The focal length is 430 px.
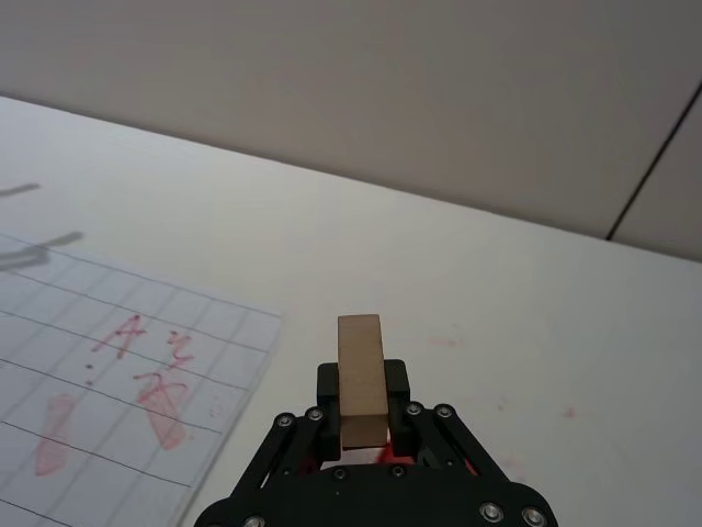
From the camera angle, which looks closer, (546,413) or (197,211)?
(546,413)

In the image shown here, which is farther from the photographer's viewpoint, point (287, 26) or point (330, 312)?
point (287, 26)

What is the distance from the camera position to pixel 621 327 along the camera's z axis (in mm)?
320

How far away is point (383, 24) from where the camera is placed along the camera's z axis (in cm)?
34.5

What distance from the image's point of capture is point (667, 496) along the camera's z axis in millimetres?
224

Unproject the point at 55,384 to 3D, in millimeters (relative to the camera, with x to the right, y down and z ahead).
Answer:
(-155, 64, 225)

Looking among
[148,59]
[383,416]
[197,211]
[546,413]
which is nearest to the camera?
[383,416]

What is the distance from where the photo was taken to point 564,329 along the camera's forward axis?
1.019 ft

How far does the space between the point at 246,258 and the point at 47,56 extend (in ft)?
1.119

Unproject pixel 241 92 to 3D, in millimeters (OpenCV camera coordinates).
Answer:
(-105, -166, 418)

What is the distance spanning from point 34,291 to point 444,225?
12.33 inches

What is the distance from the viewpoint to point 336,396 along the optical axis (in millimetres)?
153

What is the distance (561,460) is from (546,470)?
12 mm

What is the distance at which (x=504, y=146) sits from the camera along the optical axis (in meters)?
0.382

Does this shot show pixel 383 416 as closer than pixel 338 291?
Yes

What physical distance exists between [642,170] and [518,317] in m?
0.178

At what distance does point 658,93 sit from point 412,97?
187 millimetres

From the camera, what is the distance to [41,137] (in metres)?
0.413

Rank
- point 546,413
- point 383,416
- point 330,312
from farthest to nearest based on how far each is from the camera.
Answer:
1. point 330,312
2. point 546,413
3. point 383,416

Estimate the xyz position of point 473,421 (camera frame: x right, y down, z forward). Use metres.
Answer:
(0.070, 0.089, 0.244)

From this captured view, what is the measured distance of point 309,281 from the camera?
32.0 cm

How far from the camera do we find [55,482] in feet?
0.625

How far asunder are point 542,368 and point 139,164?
37.8 centimetres
